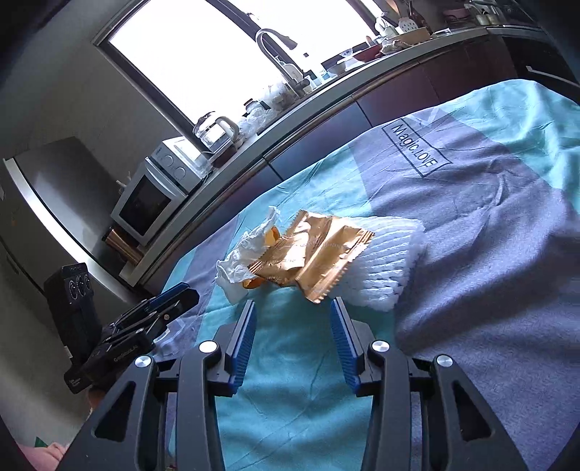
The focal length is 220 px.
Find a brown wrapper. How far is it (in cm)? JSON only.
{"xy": [311, 255], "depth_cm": 16.7}
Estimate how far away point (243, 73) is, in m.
0.949
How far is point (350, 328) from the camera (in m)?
0.092
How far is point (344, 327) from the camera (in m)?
0.093
